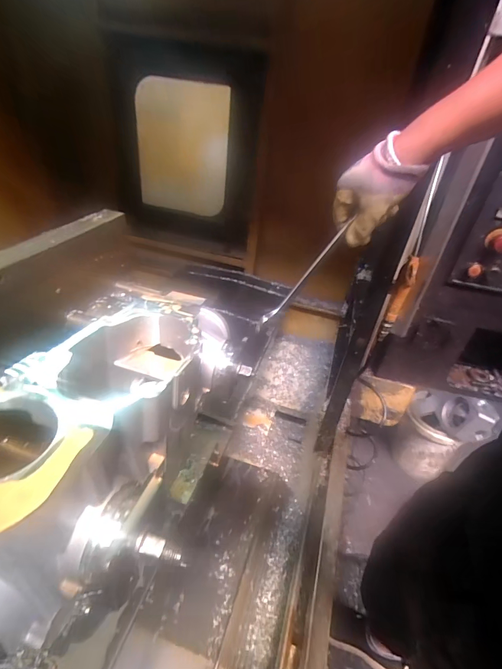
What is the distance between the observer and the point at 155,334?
49.8cm

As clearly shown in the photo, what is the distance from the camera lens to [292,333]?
1915 millimetres

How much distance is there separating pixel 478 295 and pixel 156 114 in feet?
4.831

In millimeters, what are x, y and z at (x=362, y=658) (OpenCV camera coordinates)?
(317, 922, 1009)

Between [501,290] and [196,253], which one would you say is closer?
[501,290]

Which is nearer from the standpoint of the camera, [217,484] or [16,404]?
[16,404]

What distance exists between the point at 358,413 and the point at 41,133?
169.7 cm

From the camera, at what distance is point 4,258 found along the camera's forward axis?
1.345 ft

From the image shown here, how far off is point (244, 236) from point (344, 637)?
1.586 m

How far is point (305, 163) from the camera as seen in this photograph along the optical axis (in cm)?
149.6

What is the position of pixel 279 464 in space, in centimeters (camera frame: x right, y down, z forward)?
(11.4, 51.7, 140.6)

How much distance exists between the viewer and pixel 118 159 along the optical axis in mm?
1775

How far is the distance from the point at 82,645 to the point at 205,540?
42.9 centimetres

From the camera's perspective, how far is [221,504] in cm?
98.5

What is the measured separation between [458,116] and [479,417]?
1511 mm

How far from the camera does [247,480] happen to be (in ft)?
3.539

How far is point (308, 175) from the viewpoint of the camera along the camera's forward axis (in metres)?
1.569

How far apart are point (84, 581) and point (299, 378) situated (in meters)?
1.554

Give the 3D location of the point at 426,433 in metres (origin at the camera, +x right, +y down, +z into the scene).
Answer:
(0.852, 0.483, 1.718)

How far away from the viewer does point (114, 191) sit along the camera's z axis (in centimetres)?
195.5

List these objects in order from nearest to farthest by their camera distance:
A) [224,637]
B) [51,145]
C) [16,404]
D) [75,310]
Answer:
1. [16,404]
2. [75,310]
3. [224,637]
4. [51,145]

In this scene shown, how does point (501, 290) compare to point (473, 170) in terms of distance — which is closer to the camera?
point (473, 170)

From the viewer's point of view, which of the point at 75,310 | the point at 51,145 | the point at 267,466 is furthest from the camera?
the point at 51,145
